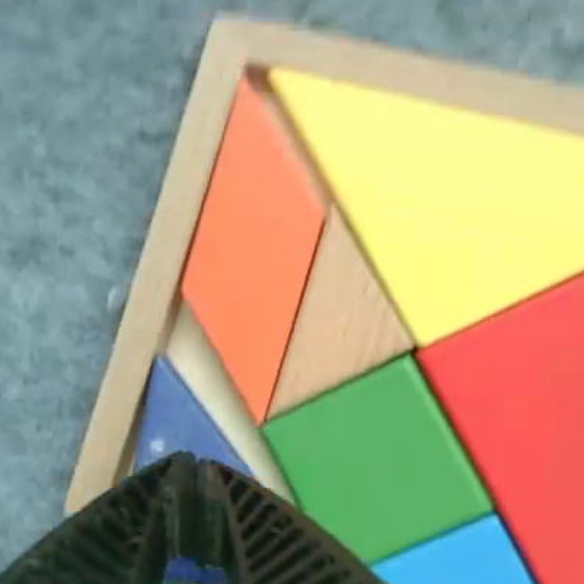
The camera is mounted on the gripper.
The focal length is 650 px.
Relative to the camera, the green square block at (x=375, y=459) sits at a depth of 13.1cm.
